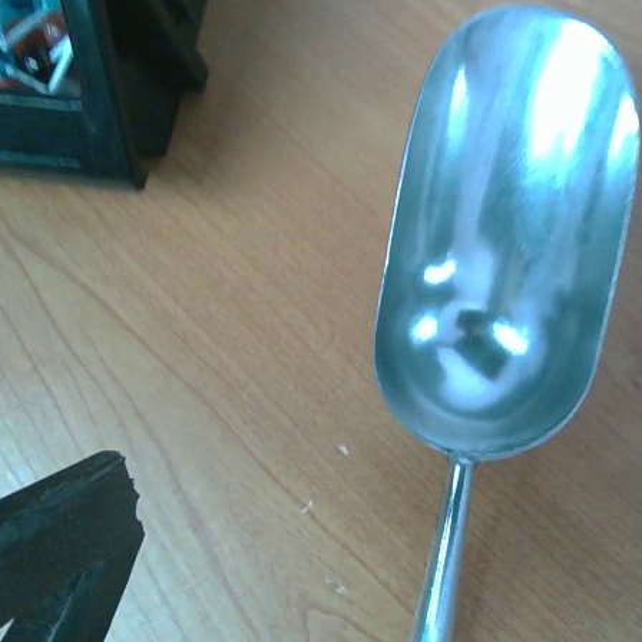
What's the horizontal offset of the black lollipop bin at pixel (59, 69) from the tool tip in this view? No need to be exact.

left by 13 cm

How far are you from the scoop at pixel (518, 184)? Measure from the fingertips. No need to be exact.

8 cm

If I'm looking through this camera, how far away is the black lollipop bin? No need to be exact.

20 cm

